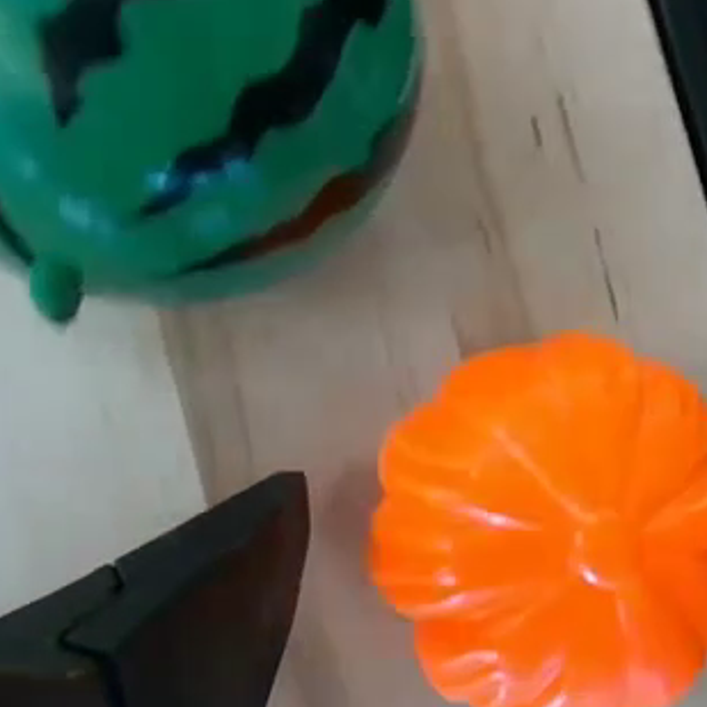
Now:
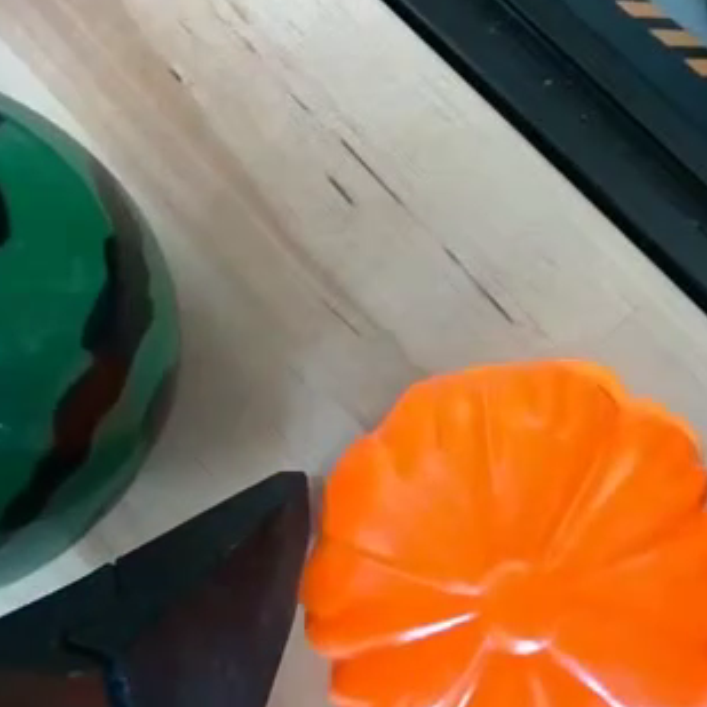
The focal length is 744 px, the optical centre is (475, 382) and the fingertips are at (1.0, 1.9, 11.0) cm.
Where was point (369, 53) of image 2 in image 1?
[617, 43]
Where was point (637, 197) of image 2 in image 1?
out of view
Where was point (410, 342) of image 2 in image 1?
[530, 288]
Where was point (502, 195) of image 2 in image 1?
[659, 210]
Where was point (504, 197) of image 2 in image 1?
[659, 213]
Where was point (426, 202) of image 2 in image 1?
[599, 179]
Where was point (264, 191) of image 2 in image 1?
[475, 86]
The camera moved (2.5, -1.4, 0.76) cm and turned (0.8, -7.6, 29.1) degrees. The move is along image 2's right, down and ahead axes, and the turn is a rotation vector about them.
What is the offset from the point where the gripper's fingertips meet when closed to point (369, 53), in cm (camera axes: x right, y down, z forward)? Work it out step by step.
In image 1: (617, 43)
Lens distortion: small
Corrected for the turn = (617, 43) rotated by (-0.8, 7.6, -29.1) degrees = (531, -2)
Shift in x = 531 - 369 = 162 px
Pixels from centre = 531 - 475 = 56 px
Depth = (focal length · move right - pixels from centre · move ahead) / shift = (744 · 2.5 - 56 · 0.76) / 162 = (1860 - 42.56) / 162 = 1817.44 / 162 = 11.2 cm
Right of the camera = (x - centre x) · depth / focal length = (369 - 475) · 11.2 / 744 = -1.6 cm
Down from the camera = (y - centre y) · depth / focal length = (53 - 382) · 11.2 / 744 = -5.0 cm
Offset = (right, down, depth) - fingertips = (-1.6, -5.0, 11.2) - (1.0, 1.9, 11.0) = (-2.6, -6.9, 0.2) cm
If I closed now, would that point be between the fingertips? no
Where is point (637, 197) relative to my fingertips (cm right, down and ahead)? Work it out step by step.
In image 1: out of view, so can't triangulate
Depth ≈ 11.3 cm
Right of the camera = (x - centre x) · depth / focal length = (637 - 475) · 11.3 / 744 = 2.5 cm
Down from the camera = (y - centre y) · depth / focal length = (197 - 382) · 11.3 / 744 = -2.8 cm
Offset = (right, down, depth) - fingertips = (2.5, -2.8, 11.3) - (1.0, 1.9, 11.0) = (1.5, -4.7, 0.3) cm
If I closed now, would that point be between the fingertips? no
